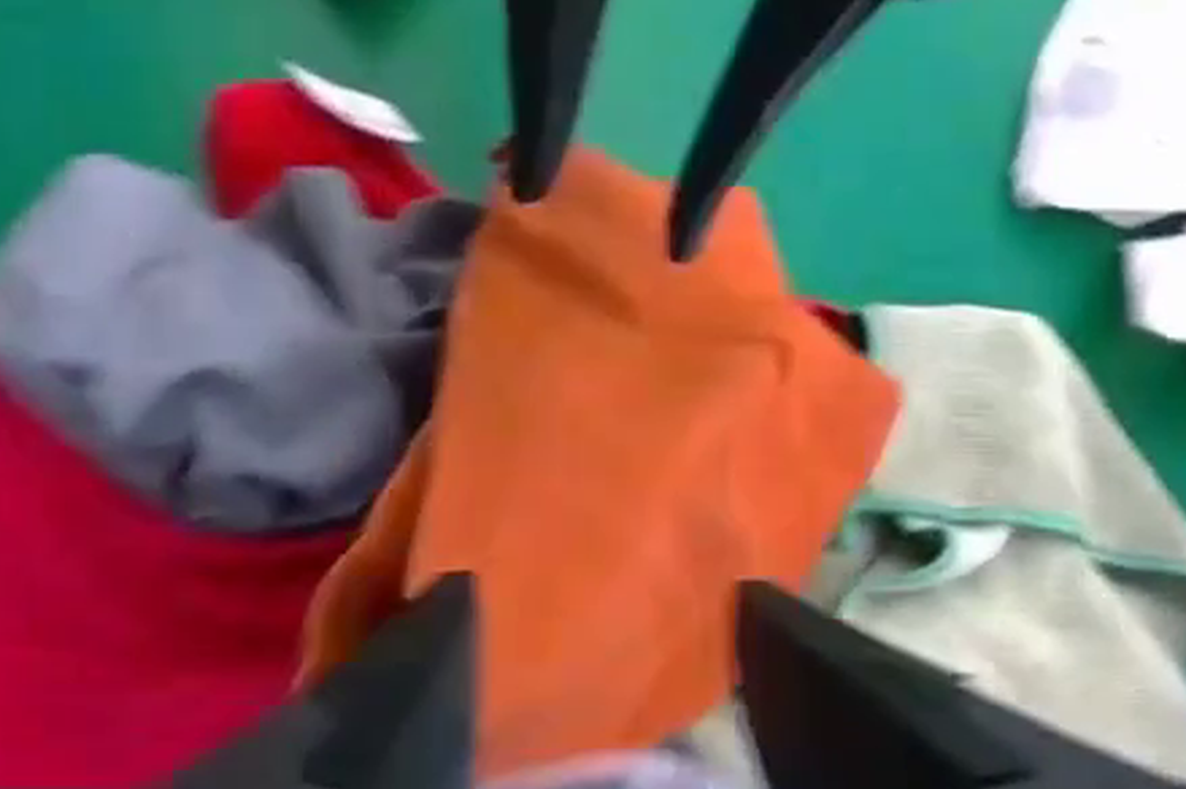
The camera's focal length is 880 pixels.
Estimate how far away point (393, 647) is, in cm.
8.2
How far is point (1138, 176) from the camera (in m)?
0.37
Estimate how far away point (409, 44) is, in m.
0.38
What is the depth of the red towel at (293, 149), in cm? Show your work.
Actual size ≈ 7.6 cm
Endpoints: (206, 149), (403, 149)
Apparent size = 403 - 206 = 197 px
Distance = focal length * actual size / apparent size = 880 * 7.6 / 197 = 33.9 cm
